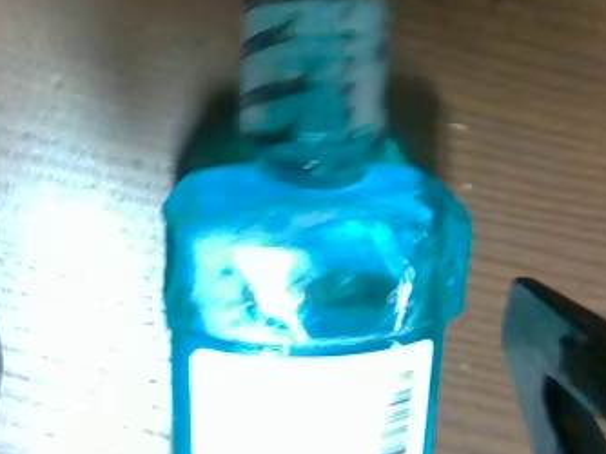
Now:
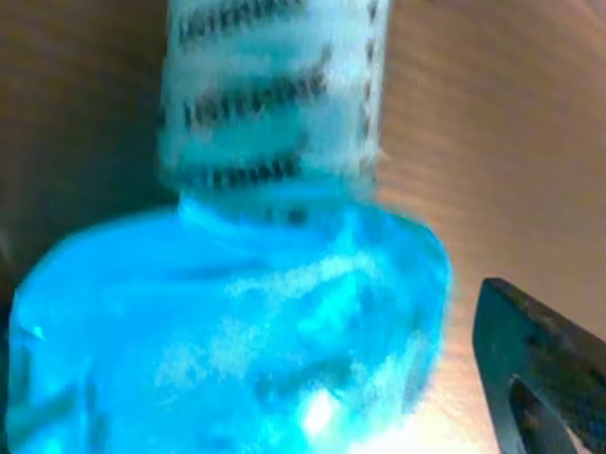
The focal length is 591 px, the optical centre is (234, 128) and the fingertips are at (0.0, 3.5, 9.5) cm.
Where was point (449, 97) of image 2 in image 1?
[529, 78]
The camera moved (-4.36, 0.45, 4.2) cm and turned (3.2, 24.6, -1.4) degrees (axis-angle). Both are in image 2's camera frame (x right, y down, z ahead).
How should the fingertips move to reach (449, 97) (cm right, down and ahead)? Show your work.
Match in image 1: (529, 78)
Lens distortion: small
With the camera's turn undone = (529, 78) rotated by (-3.2, -24.6, 1.4) degrees = (254, 119)
Shift in x = 254 - 449 = -195 px
Pixels from centre = 254 - 234 = 20 px
Depth = (focal length · move right - pixels from centre · move ahead) / shift = (591 · (-4.36) - 20 · 4.2) / (-195) = (-2576.76 - 84) / (-195) = -2660.76 / (-195) = 13.6 cm
Right of the camera = (x - centre x) · depth / focal length = (449 - 234) · 13.6 / 591 = 4.9 cm
Down from the camera = (y - centre y) · depth / focal length = (97 - 128) · 13.6 / 591 = -0.7 cm
From the fingertips = (right, down, depth) - fingertips = (4.9, -0.7, 13.6) - (0.0, 3.5, 9.5) = (4.9, -4.2, 4.1) cm
Between the fingers? no
